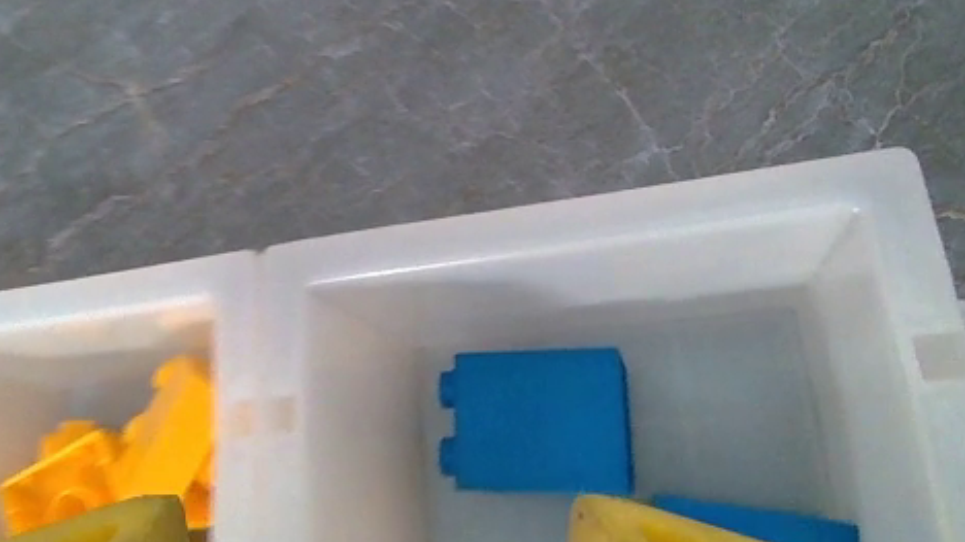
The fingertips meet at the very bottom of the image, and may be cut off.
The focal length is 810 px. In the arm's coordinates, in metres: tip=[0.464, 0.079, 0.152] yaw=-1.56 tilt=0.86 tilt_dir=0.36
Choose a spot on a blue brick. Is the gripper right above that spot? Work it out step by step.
Blue brick: pixel (533, 419)
Spot straight below the gripper: (564, 526)
Error right in the image ~ 0.000 m
Error up in the image ~ 0.023 m
Image right, in the arm's axes = (cos(yaw), sin(yaw)) = (cos(-1.56), sin(-1.56)) = (0.011, -1.000)
Image up, in the arm's axes = (-sin(yaw), cos(yaw)) = (1.000, 0.011)
Move = error right * image right + error up * image up = 0.000 * (0.011, -1.000) + 0.023 * (1.000, 0.011) = (0.023, 0.000) m
Goal = tip + move = (0.464, 0.079) + (0.023, 0.000) = (0.487, 0.079) m
Length of the move = sqrt(0.023**2 + 0.000**2) = 0.023 m
Lined up (within 0.02 m)? 0.023 >= 0.02, so no
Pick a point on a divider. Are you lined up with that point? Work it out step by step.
Divider: pixel (260, 425)
Spot straight below the gripper: (564, 526)
Error right in the image ~ -0.043 m
Error up in the image ~ 0.019 m
Image right, in the arm's axes = (cos(yaw), sin(yaw)) = (cos(-1.56), sin(-1.56)) = (0.011, -1.000)
Image up, in the arm's axes = (-sin(yaw), cos(yaw)) = (1.000, 0.011)
Move = error right * image right + error up * image up = -0.043 * (0.011, -1.000) + 0.019 * (1.000, 0.011) = (0.019, 0.043) m
Goal = tip + move = (0.464, 0.079) + (0.019, 0.043) = (0.483, 0.122) m
Length of the move = sqrt(0.019**2 + 0.043**2) = 0.047 m
Lined up (within 0.02 m)? 0.047 >= 0.02, so no
